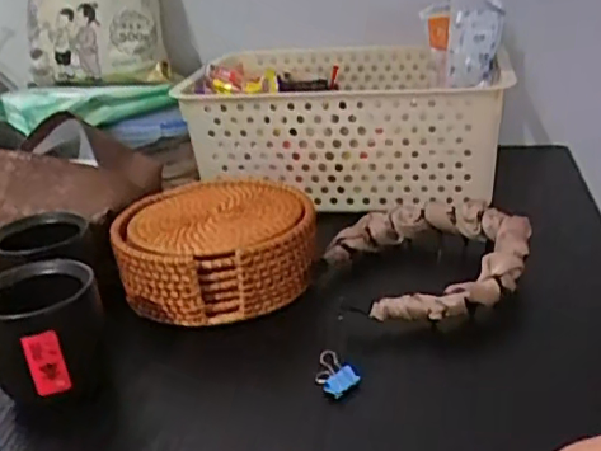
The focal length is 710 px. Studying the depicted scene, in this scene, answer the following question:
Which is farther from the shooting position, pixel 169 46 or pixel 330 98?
pixel 169 46

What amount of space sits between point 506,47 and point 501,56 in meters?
0.035

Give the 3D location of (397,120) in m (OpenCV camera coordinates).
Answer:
(0.082, -0.089, 0.597)

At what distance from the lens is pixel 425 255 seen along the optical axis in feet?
1.839

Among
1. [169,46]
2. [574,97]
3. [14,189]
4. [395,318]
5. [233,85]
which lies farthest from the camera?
[169,46]

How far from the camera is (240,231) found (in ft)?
1.637

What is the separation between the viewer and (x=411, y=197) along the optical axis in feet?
2.061

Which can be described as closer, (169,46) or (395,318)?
(395,318)

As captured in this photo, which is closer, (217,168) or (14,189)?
(14,189)

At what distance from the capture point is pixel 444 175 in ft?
2.000

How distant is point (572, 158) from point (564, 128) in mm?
67

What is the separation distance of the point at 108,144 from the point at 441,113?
28.6cm

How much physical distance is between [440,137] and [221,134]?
19.1 cm

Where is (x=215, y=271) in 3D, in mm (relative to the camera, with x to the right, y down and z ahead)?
(-57, 31, 480)

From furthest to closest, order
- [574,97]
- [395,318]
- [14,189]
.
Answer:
[574,97], [14,189], [395,318]

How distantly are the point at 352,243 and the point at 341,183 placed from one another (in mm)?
93

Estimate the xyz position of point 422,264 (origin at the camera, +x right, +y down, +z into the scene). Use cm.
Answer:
(9.7, 3.1, 55.9)

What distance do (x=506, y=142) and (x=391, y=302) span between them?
0.355 metres

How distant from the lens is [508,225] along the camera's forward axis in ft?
1.657

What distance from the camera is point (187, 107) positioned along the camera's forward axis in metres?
0.630

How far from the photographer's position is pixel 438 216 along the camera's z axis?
56.9cm

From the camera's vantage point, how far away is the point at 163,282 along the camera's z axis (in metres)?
0.479

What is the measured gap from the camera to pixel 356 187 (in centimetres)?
63.4
